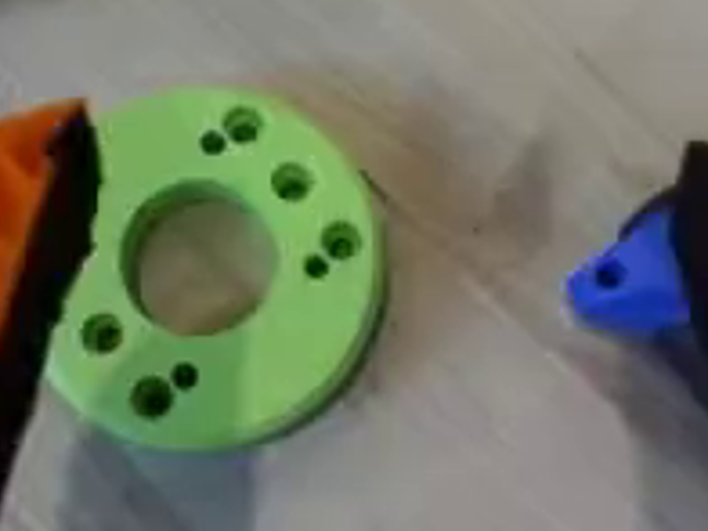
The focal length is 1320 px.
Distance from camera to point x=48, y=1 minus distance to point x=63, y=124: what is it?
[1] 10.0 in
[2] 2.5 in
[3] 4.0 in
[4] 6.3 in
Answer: 4
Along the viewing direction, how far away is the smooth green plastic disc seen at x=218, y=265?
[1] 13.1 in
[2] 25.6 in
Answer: 1
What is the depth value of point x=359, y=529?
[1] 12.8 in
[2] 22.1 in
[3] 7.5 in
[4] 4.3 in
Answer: 1
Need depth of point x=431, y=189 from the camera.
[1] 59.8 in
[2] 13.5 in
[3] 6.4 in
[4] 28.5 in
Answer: 2
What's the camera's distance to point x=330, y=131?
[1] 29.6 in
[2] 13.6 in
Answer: 2
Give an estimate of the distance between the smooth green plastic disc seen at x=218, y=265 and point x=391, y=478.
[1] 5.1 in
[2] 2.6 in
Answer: 2
